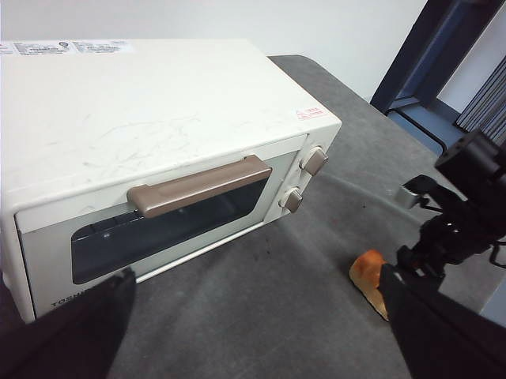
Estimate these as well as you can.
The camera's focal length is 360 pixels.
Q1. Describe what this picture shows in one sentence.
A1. A white Toshiba oven with a brown handle sits on a dark grey surface, with a piece of what looks like bread and a black robotic gripper to its right.

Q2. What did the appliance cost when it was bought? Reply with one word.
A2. Unknown

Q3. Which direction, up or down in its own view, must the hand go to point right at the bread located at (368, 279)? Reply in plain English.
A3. In the wrist camera frame, the gripper points at the bread located at (368, 279) by going down.

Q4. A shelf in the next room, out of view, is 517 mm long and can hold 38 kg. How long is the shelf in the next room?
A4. 517 mm long.

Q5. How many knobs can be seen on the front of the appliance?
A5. There are two knobs in view.

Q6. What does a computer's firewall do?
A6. It filters network traffic to block connections that aren't allowed.

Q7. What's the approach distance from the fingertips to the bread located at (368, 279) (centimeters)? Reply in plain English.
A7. The fingertips would come level with the bread located at (368, 279) after a forward move of 33.3 centimeters.

